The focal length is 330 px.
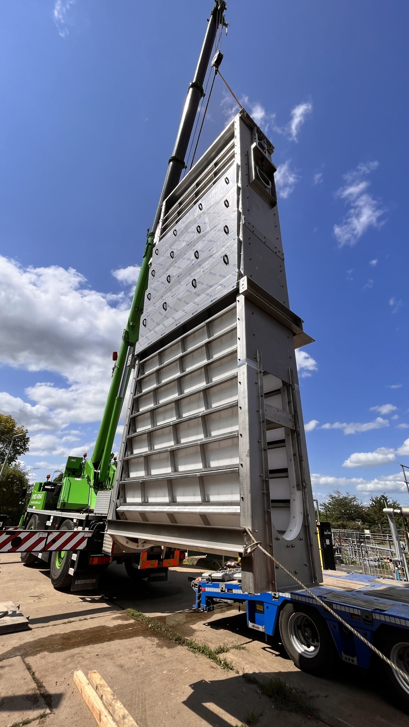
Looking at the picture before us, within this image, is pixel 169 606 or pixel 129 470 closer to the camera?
pixel 129 470

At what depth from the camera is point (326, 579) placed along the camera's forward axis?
17.8ft

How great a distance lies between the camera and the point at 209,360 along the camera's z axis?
12.4 feet

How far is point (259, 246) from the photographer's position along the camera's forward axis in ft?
13.4

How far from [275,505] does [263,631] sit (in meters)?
2.05

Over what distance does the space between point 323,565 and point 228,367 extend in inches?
245

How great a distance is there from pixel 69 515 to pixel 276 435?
20.3 feet

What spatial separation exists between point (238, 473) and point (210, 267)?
251 centimetres

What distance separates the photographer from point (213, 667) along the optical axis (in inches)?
160

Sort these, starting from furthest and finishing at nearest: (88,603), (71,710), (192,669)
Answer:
(88,603) → (192,669) → (71,710)

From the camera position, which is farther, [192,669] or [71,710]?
[192,669]

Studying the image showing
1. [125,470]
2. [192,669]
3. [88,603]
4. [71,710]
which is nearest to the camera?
[71,710]

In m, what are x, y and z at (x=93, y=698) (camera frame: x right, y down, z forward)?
(-0.98, 2.96, 2.95)

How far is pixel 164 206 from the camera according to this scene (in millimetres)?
6656

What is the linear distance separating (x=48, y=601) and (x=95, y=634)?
2373 millimetres

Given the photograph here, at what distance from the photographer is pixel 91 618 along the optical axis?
5.72m

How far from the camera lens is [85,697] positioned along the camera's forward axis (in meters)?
3.08

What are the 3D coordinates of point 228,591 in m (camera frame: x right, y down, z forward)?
(0.37, 3.60, 5.26)

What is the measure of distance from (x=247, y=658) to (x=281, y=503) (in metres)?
2.31

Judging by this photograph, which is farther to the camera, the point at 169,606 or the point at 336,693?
the point at 169,606

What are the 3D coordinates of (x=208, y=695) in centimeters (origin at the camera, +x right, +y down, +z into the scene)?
(4, 339, 340)

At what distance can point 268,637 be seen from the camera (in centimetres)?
471

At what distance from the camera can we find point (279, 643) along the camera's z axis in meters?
4.95
